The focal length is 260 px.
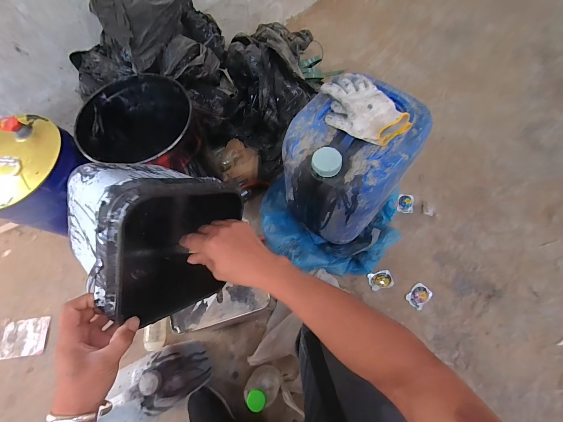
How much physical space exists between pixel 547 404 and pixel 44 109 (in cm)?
166.1

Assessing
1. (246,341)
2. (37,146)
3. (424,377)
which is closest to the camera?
(424,377)

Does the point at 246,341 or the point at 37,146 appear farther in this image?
the point at 246,341

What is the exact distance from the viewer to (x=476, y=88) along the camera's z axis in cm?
104.6

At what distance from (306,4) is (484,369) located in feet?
5.185

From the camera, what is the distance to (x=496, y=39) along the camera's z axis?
1147 mm

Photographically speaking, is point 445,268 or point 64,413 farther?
point 445,268

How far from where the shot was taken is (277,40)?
91.5cm

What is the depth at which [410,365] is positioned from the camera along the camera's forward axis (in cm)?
30.2

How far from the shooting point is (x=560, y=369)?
71.5 centimetres

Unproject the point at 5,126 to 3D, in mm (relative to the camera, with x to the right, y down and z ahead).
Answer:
(-625, -191, 584)

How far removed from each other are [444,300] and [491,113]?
720 millimetres

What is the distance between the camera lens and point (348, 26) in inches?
48.92

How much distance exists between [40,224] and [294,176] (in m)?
0.607

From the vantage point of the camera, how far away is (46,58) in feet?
2.428

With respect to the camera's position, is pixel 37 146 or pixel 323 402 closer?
pixel 323 402

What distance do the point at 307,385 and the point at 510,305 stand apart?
2.133 ft

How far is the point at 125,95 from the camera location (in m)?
0.728

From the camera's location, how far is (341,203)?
0.574m

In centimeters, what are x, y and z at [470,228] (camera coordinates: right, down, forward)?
(60.9, 5.7, 82.9)

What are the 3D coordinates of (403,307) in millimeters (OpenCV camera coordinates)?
(369, 291, 776)

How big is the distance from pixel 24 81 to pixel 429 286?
1.337m

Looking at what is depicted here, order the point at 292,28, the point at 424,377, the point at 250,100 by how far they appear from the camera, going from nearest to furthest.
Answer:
the point at 424,377, the point at 250,100, the point at 292,28
